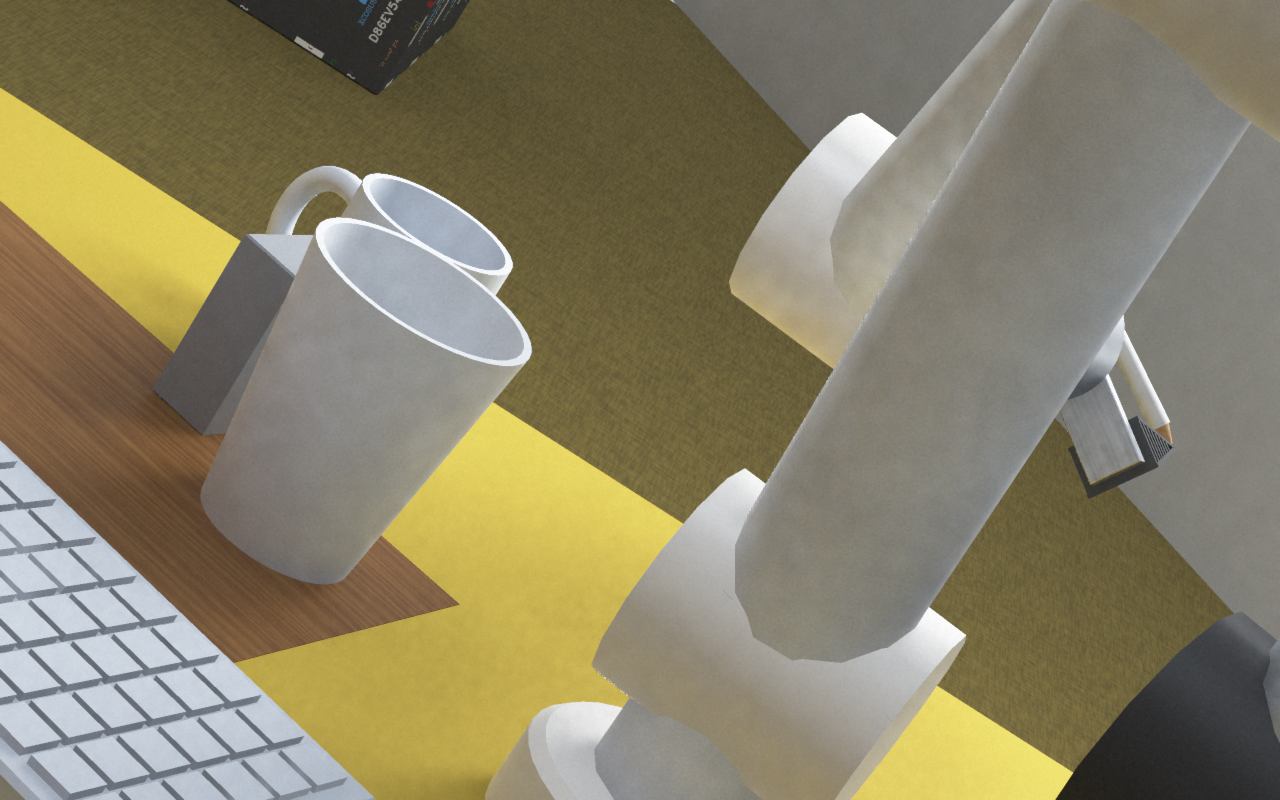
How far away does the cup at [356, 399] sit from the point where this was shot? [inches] Approximately 39.7 inches
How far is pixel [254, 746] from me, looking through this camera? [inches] Approximately 35.3 inches
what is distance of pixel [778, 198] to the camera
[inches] Approximately 42.1 inches
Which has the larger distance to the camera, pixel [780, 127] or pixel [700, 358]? Pixel [780, 127]
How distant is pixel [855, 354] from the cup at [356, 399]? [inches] Approximately 8.0 inches
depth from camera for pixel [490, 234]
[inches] Approximately 46.9 inches
